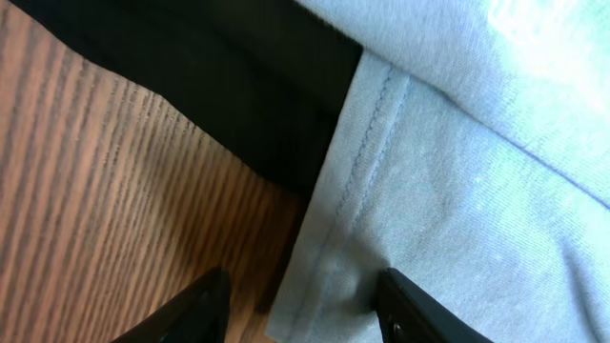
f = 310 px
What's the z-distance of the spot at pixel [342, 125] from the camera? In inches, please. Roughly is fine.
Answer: The camera is 4 in from the spot at pixel [342, 125].
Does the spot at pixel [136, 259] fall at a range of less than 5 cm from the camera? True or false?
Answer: false
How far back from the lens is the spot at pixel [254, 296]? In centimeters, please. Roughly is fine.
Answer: Close to 11 cm.
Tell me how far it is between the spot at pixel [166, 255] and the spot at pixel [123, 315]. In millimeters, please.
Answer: Just about 27 mm.
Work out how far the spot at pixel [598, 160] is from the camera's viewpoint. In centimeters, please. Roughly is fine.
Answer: About 9 cm from the camera.
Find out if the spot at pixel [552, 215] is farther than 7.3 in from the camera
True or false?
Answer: false
